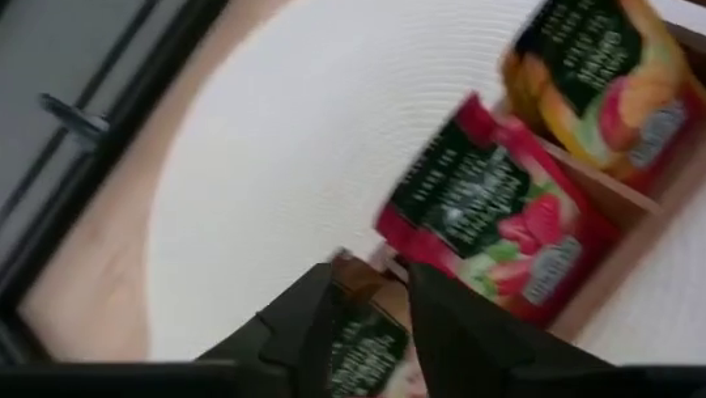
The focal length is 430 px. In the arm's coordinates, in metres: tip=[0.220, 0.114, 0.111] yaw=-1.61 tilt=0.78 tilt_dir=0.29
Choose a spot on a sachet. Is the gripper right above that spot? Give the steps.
Sachet: at (364, 361)
Spot straight below the gripper: (425, 329)
Gap right in the picture ≈ -0.016 m
Gap up in the picture ≈ -0.017 m
Picture right, in the arm's axes = (cos(yaw), sin(yaw)) = (cos(-1.61), sin(-1.61)) = (-0.039, -0.999)
Picture up, in the arm's axes = (-sin(yaw), cos(yaw)) = (0.999, -0.039)
Move = gap right × picture right + gap up × picture up = -0.016 × (-0.039, -0.999) + (-0.017) × (0.999, -0.039) = (-0.016, 0.017) m
New position = tip + move = (0.220, 0.114) + (-0.016, 0.017) = (0.204, 0.131) m
Distance to move = √((-0.016)² + 0.017²) = 0.023 m
Lined up (within 0.02 m)? 0.023 ≥ 0.02, so no
